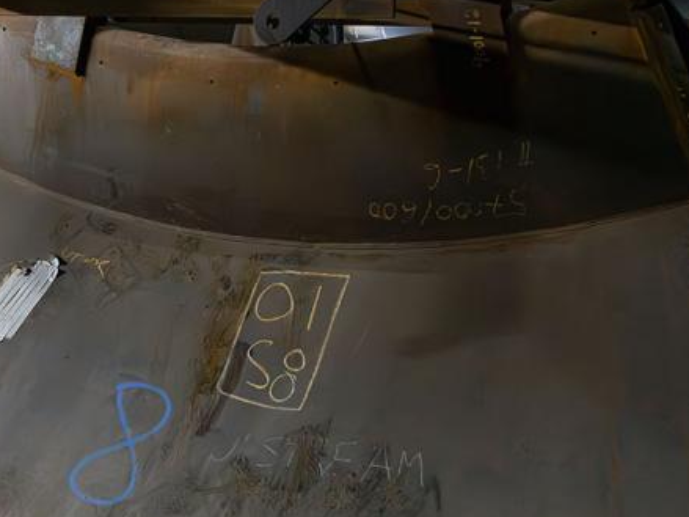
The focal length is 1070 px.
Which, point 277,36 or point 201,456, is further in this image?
point 201,456

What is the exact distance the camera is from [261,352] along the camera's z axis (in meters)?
2.73

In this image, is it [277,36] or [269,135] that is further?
[269,135]

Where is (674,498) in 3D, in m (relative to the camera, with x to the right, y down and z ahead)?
(0.66, 0.48, 2.21)

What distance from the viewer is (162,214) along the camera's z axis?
3044 millimetres

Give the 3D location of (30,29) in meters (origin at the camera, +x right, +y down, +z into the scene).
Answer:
(-0.95, -0.69, 3.17)

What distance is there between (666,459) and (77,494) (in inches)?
53.6

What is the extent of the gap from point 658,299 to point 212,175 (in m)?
1.22

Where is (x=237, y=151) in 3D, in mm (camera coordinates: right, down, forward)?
(-291, -292, 2897)

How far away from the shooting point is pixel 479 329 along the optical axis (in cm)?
258

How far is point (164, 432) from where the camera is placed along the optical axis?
2660 millimetres

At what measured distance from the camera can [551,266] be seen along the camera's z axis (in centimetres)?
260

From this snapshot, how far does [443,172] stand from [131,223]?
95 centimetres

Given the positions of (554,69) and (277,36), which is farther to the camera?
(554,69)

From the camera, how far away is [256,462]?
2.54 metres

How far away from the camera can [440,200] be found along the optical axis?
2.73 m

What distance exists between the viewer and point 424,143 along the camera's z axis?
2726mm

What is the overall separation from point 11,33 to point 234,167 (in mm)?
918

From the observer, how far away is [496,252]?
2.68 metres

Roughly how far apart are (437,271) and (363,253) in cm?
21

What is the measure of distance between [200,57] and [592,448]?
1455mm
